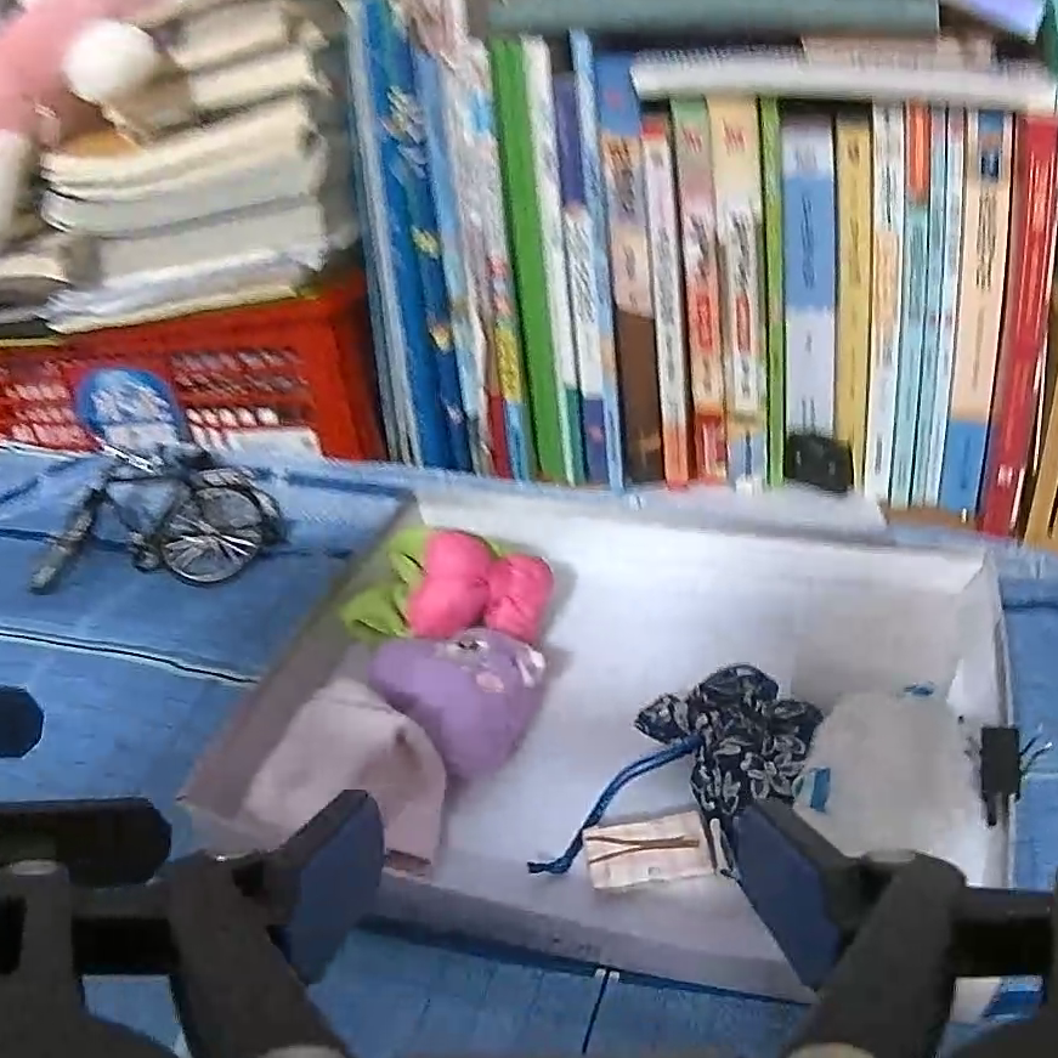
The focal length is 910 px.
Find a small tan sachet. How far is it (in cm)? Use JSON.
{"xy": [643, 852], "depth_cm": 30.5}
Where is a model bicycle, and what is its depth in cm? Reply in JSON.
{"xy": [163, 524], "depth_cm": 49.7}
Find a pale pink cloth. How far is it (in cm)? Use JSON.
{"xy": [351, 767], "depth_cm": 30.7}
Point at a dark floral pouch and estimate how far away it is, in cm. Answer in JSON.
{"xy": [734, 736], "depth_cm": 31.8}
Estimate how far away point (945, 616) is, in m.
0.381
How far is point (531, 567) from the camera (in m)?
0.396
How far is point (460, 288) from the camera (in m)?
0.451
